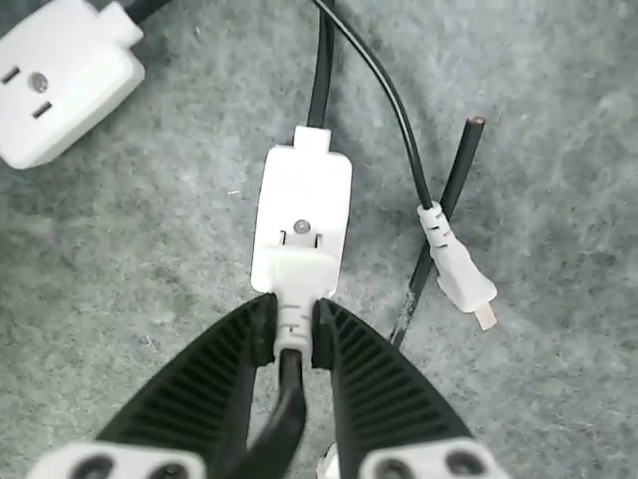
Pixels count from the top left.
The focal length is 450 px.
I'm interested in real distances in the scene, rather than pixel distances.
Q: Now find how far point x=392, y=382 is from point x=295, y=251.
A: 5.5 cm
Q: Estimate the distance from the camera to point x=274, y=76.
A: 15.2 cm
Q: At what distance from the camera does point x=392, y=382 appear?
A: 9.7 cm
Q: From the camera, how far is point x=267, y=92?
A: 15.4 cm
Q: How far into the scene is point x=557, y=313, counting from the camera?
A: 18.1 cm
